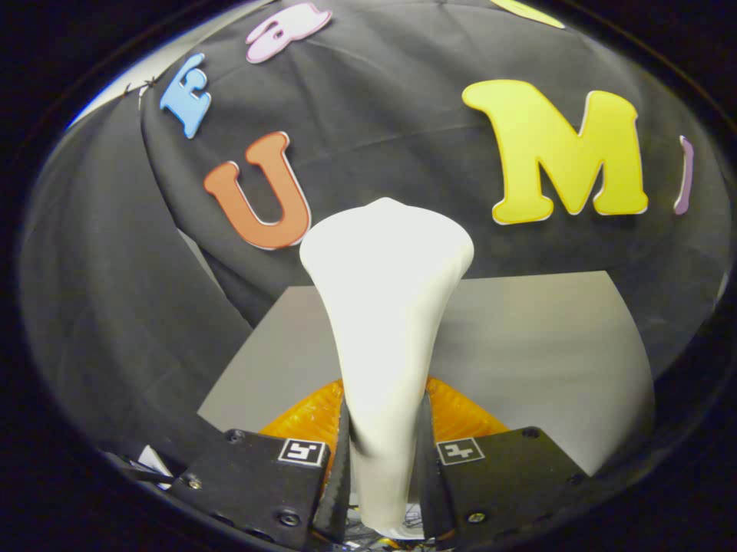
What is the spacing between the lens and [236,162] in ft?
1.459

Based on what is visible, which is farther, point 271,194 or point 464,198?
point 271,194

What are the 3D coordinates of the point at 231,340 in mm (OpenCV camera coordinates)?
(-395, 205, 620)

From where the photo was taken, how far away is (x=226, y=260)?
61.7 centimetres

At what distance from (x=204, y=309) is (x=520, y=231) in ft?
2.508

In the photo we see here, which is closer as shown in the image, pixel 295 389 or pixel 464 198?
pixel 295 389

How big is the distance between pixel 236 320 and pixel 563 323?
0.744m

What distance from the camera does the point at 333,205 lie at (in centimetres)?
47.8

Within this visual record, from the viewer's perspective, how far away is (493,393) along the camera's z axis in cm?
17.8

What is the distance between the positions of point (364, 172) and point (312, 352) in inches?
13.82

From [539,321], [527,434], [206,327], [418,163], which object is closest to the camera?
[527,434]

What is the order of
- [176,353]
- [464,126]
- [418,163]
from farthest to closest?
[176,353] > [418,163] > [464,126]

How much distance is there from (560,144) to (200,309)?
872 millimetres

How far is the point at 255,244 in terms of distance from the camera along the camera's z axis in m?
0.587

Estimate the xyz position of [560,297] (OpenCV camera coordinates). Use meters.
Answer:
(0.240, 0.028, 0.247)

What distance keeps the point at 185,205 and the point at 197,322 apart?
1.169ft

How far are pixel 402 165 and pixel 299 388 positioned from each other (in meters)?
0.412

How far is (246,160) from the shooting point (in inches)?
17.29

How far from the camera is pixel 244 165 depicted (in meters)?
0.448

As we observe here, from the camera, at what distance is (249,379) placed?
0.284 meters

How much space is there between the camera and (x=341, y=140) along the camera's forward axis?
1.261ft

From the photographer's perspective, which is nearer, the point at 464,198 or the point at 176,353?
the point at 464,198

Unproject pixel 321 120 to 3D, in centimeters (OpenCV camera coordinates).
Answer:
(-9.0, -32.0, 36.3)
